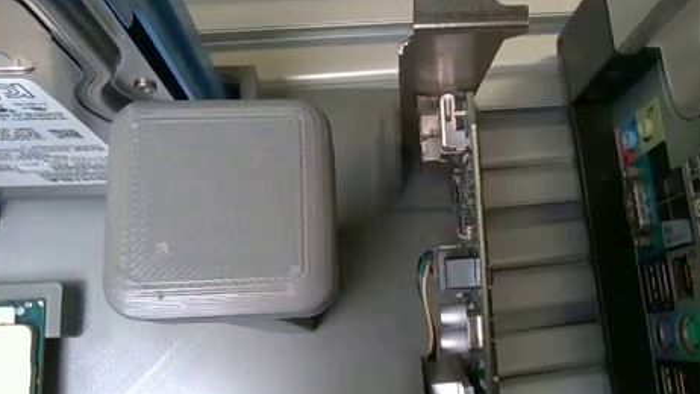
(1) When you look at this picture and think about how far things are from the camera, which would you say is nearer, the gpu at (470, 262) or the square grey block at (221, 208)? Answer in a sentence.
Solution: Comparing how far the gpu at (470, 262) and the square grey block at (221, 208) are from the camera, the nearer is the square grey block.
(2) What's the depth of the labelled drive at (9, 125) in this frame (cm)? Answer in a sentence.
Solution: In this image, the depth of the labelled drive at (9, 125) is roughly 13.8 centimetres.
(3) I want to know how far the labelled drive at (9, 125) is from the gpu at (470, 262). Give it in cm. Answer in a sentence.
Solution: As the crow flies, the labelled drive at (9, 125) to the gpu at (470, 262) is 11.2 centimetres.
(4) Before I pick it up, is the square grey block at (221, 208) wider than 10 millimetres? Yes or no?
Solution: yes
